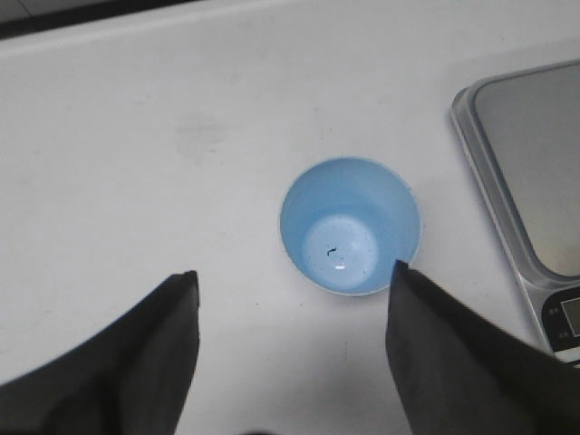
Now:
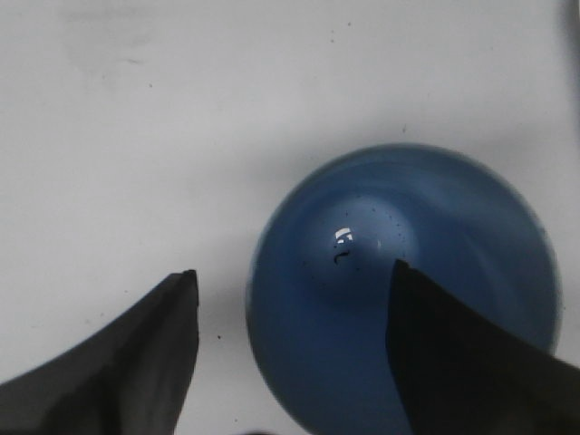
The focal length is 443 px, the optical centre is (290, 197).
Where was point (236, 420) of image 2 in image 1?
[268, 361]
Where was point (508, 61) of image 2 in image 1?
[421, 145]
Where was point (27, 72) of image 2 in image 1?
[155, 158]
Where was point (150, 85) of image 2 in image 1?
[221, 163]
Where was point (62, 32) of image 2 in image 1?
[175, 137]
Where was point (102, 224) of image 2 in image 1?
[190, 239]
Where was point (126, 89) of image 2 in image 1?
[208, 165]
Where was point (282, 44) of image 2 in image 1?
[294, 140]
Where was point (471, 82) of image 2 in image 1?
[401, 157]
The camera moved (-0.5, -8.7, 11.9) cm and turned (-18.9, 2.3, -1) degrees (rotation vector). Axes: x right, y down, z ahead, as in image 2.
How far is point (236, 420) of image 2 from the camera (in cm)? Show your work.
Match in image 1: (268, 361)
Lens distortion: small
With the camera's turn undone = (268, 361) rotated by (18.9, -2.3, 1) degrees = (250, 208)
Parallax in y = 208 - 420 = -212 px
Pixels from centre = 208 - 197 = 11 px
Depth = (focal length * move down - pixels from centre * move ahead) / parallax = (443 * (-8.7) - 11 * 11.9) / (-212) = (-3854.1 - 130.9) / (-212) = -3985 / (-212) = 18.8 cm
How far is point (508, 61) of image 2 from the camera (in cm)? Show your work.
Match in image 1: (421, 145)
Lens distortion: small
With the camera's turn undone = (421, 145) rotated by (18.9, -2.3, 1) degrees = (416, -11)
Parallax in x = 416 - 508 = -92 px
Pixels from centre = 416 - 290 = 126 px
Depth = (focal length * move right - pixels from centre * move ahead) / parallax = (443 * (-0.5) - 126 * 11.9) / (-92) = (-221.5 - 1499.4) / (-92) = -1720.9 / (-92) = 18.7 cm
